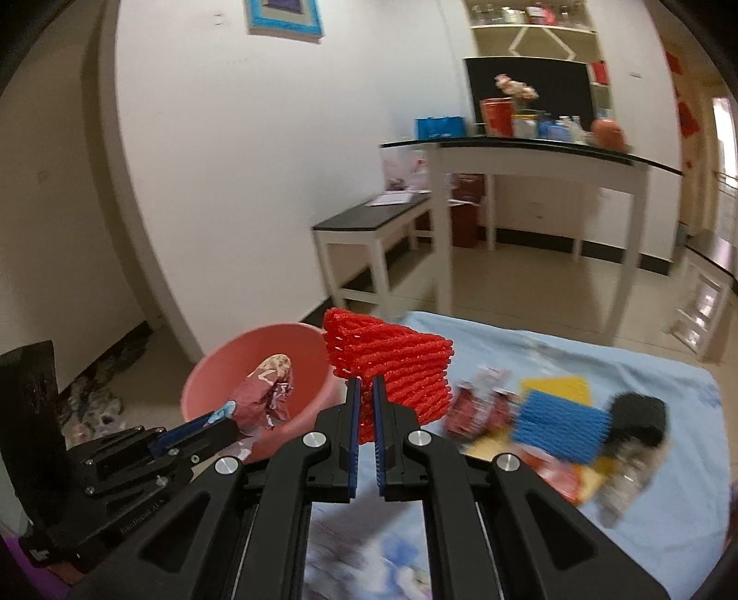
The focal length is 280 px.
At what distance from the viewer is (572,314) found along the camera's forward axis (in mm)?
1075

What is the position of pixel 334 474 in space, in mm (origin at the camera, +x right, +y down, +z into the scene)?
(-9, 44, 69)

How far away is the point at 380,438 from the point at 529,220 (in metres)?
1.968

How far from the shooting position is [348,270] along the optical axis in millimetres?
1402

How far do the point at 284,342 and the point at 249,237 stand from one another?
2.054ft

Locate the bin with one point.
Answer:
(258, 365)

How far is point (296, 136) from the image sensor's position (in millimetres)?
949

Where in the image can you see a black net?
(641,416)

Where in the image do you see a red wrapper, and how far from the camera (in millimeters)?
(480,409), 249 millimeters

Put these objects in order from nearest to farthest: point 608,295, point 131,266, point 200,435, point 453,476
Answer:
1. point 453,476
2. point 200,435
3. point 608,295
4. point 131,266

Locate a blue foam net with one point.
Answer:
(558, 427)

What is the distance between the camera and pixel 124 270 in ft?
4.394

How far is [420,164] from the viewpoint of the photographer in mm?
1640

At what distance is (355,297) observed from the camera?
1.254m

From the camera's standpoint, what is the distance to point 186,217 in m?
0.683

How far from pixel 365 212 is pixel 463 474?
125.0cm

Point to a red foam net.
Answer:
(392, 369)

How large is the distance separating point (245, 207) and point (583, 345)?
977 mm

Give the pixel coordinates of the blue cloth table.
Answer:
(623,531)

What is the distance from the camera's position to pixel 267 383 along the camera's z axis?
0.189 meters

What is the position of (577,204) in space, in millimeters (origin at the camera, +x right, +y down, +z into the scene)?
(1334, -688, 1340)

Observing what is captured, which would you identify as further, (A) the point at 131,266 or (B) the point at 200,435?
(A) the point at 131,266

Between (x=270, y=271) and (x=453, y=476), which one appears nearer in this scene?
(x=453, y=476)
